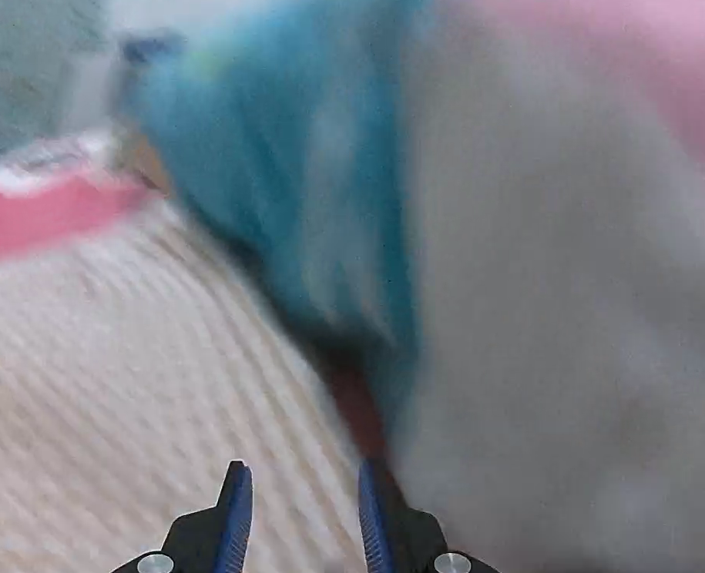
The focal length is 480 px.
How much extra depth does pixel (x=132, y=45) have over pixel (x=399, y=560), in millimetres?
1509 mm
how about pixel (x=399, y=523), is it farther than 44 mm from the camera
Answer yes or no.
yes
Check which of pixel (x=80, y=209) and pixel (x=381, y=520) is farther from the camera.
pixel (x=80, y=209)
